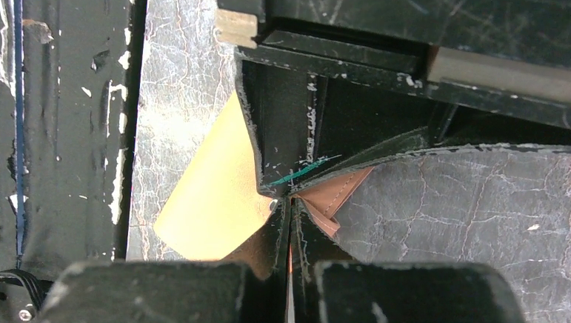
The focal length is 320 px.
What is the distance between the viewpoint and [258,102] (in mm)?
108

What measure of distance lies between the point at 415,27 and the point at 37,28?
198 mm

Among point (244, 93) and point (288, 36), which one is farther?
point (244, 93)

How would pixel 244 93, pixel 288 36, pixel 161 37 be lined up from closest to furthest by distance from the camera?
pixel 288 36 → pixel 244 93 → pixel 161 37

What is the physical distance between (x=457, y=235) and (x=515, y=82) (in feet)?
0.435

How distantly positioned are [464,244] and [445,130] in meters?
0.112

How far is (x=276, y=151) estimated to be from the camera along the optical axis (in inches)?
5.03

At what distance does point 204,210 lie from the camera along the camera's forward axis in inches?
6.38

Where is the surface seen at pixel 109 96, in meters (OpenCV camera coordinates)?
(-0.096, -0.035, 0.178)

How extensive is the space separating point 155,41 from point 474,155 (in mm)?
176

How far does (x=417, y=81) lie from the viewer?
0.072 meters

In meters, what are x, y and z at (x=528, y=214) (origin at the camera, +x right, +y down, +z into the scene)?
(0.130, 0.028, 0.166)

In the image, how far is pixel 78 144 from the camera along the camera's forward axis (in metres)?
0.186

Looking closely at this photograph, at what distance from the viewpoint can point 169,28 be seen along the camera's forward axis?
167 mm

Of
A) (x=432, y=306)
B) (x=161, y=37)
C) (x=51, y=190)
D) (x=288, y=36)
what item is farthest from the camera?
(x=51, y=190)

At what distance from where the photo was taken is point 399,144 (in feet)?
0.340

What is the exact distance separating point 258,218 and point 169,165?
63mm

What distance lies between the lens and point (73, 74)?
17.7 cm

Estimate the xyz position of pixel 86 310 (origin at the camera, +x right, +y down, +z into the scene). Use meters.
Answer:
(-0.019, 0.014, 0.031)

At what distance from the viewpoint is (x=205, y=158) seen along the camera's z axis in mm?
165

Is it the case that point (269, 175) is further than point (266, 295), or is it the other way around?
point (269, 175)

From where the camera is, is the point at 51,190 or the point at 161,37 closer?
the point at 161,37

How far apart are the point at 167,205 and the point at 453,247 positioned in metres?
0.159
